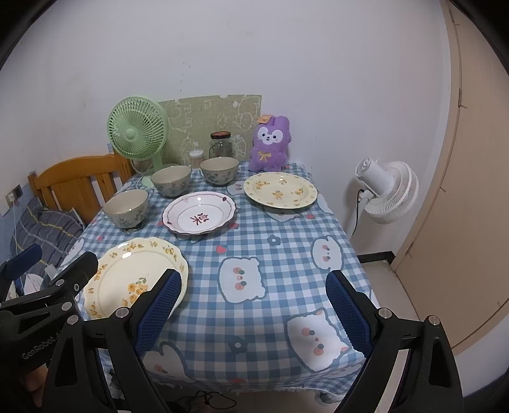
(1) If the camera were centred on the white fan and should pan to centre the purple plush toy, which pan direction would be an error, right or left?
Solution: right
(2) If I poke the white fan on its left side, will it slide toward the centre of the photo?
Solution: no
